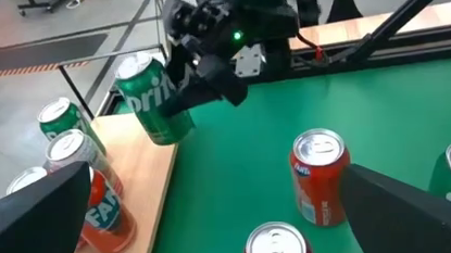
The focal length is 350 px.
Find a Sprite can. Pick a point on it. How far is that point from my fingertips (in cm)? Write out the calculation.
Where the fingertips would meet: pixel (216, 177), depth ≈ 11.0 cm
Sprite can: pixel (153, 100), depth ≈ 43.6 cm
Forward = object depth - fingertip depth = 43.6 - 11.0 = 32.6 cm
Right of the fingertips ≈ -4.7 cm
Down from the fingertips ≈ -3.8 cm
Total distance = √(forward² + right² + down²) = √(32.6² + (-4.7)² + (-3.8)²) = 33.2 cm
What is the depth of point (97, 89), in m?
2.540
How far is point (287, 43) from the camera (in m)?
0.658
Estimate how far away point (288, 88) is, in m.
0.659
